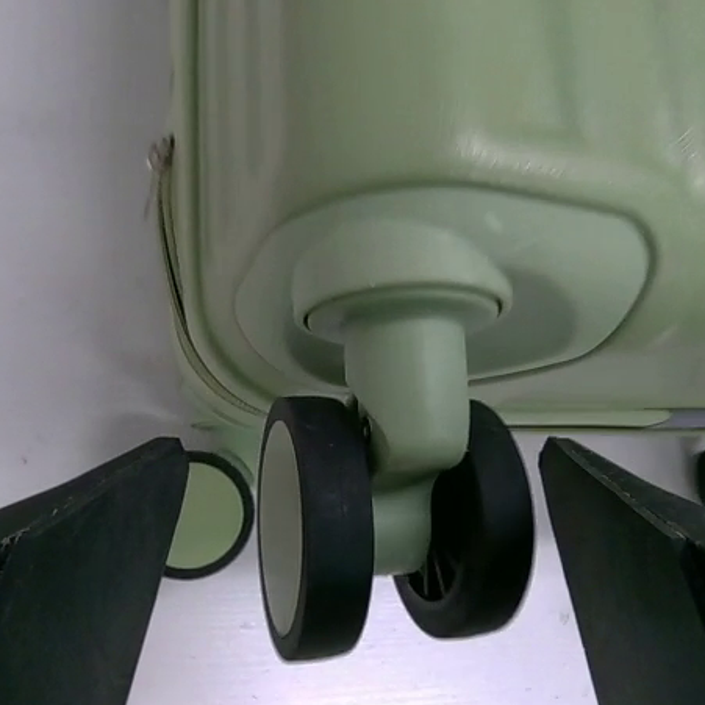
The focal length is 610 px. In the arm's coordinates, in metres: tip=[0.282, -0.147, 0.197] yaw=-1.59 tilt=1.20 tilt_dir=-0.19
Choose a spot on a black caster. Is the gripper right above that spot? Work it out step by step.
Black caster: pixel (466, 593)
Going straight down, the gripper lands at: (361, 450)
Error right in the picture ≈ 0.016 m
Error up in the picture ≈ -0.033 m
Picture right, in the arm's axes = (cos(yaw), sin(yaw)) = (cos(-1.59), sin(-1.59)) = (-0.019, -1.000)
Picture up, in the arm's axes = (-sin(yaw), cos(yaw)) = (1.000, -0.019)
Move = error right · picture right + error up · picture up = 0.016 · (-0.019, -1.000) + (-0.033) · (1.000, -0.019) = (-0.033, -0.015) m
Target = tip + move = (0.282, -0.147) + (-0.033, -0.015) = (0.249, -0.162) m
Distance to move = √((-0.033)² + (-0.015)²) = 0.036 m
Lined up (within 0.02 m)? 0.036 ≥ 0.02, so no
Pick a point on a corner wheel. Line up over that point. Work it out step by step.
Corner wheel: pixel (213, 532)
Going straight down, the gripper lands at: (361, 450)
Error right in the picture ≈ -0.013 m
Error up in the picture ≈ -0.014 m
Picture right, in the arm's axes = (cos(yaw), sin(yaw)) = (cos(-1.59), sin(-1.59)) = (-0.019, -1.000)
Picture up, in the arm's axes = (-sin(yaw), cos(yaw)) = (1.000, -0.019)
Move = error right · picture right + error up · picture up = -0.013 · (-0.019, -1.000) + (-0.014) · (1.000, -0.019) = (-0.014, 0.013) m
Target = tip + move = (0.282, -0.147) + (-0.014, 0.013) = (0.268, -0.134) m
Distance to move = √((-0.014)² + 0.013²) = 0.019 m
Lined up before the move (within 0.02 m)? 0.019 < 0.02, so yes
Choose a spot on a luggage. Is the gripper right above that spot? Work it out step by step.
Luggage: pixel (566, 214)
Going straight down, the gripper lands at: (361, 450)
Error right in the picture ≈ 0.020 m
Error up in the picture ≈ 0.037 m
Picture right, in the arm's axes = (cos(yaw), sin(yaw)) = (cos(-1.59), sin(-1.59)) = (-0.019, -1.000)
Picture up, in the arm's axes = (-sin(yaw), cos(yaw)) = (1.000, -0.019)
Move = error right · picture right + error up · picture up = 0.020 · (-0.019, -1.000) + 0.037 · (1.000, -0.019) = (0.037, -0.021) m
Target = tip + move = (0.282, -0.147) + (0.037, -0.021) = (0.319, -0.168) m
Distance to move = √(0.037² + (-0.021)²) = 0.043 m
Lined up (within 0.02 m)? 0.043 ≥ 0.02, so no
